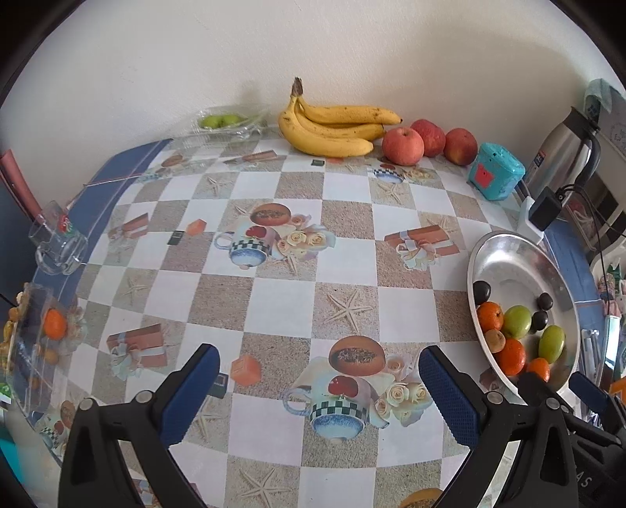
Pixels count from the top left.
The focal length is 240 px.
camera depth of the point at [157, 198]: 31.9 cm
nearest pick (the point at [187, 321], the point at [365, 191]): the point at [187, 321]
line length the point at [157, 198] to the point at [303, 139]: 26.1 cm
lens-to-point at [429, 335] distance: 22.3 cm
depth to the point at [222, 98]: 39.1 cm
